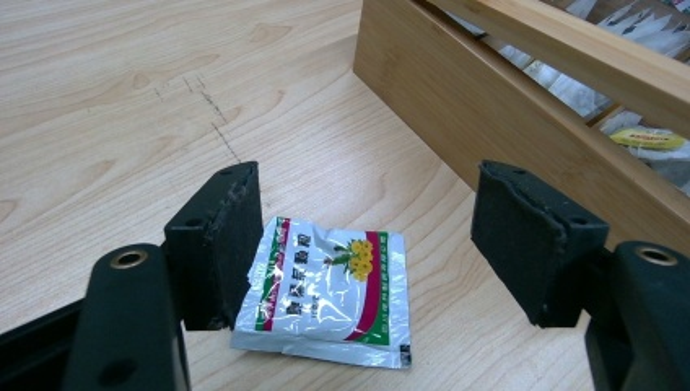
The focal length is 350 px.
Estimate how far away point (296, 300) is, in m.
0.166
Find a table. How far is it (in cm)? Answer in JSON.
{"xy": [122, 98], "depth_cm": 23.5}
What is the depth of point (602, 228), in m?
0.070
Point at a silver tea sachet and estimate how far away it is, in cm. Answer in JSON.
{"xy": [326, 290], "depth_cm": 17.0}
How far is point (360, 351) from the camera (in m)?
0.164
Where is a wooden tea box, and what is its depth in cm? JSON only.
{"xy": [489, 105], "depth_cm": 18.4}
